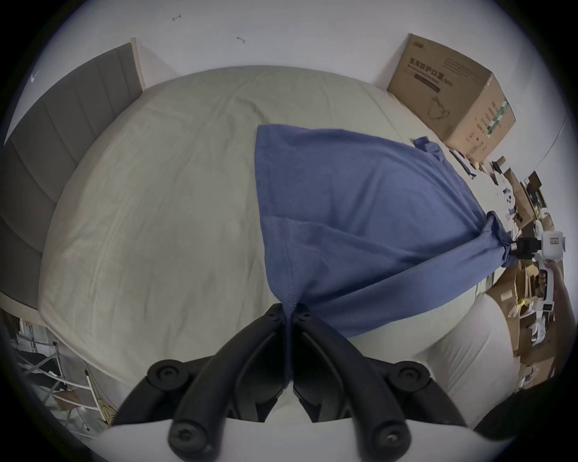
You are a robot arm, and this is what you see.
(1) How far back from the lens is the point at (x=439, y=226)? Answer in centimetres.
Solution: 22.7
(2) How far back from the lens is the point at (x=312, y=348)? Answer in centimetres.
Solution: 6.8
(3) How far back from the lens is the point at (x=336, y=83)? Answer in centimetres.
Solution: 54.2
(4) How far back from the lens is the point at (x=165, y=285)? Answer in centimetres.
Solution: 16.0
